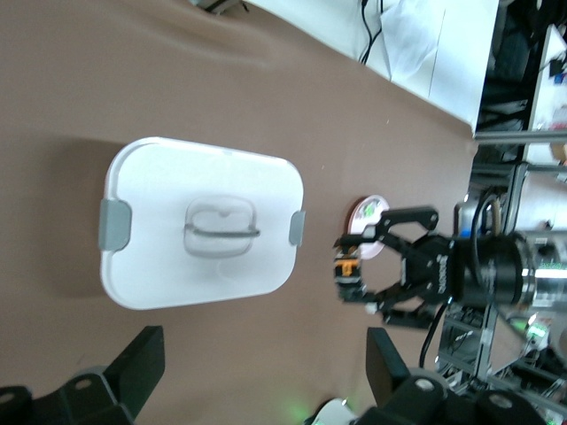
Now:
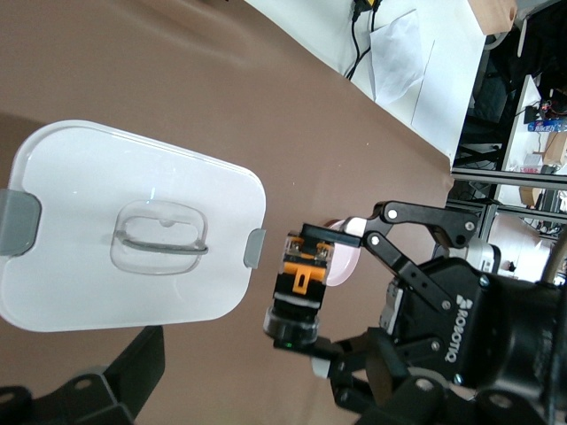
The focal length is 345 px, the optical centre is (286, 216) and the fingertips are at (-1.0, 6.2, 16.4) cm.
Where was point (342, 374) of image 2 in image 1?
[384, 308]
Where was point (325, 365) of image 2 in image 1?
[374, 305]
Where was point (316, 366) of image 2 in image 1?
[368, 306]
